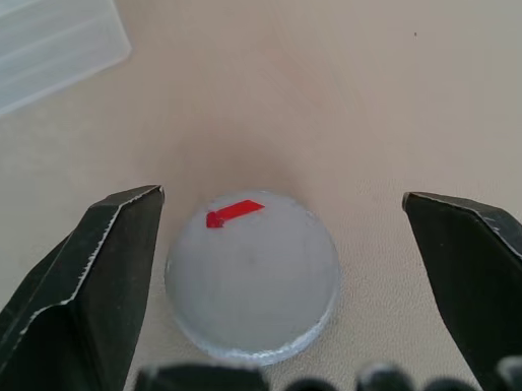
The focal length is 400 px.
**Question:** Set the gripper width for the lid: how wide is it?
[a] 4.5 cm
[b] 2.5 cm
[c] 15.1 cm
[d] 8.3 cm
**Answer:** a

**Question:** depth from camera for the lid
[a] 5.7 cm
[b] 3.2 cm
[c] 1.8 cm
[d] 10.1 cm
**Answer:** d

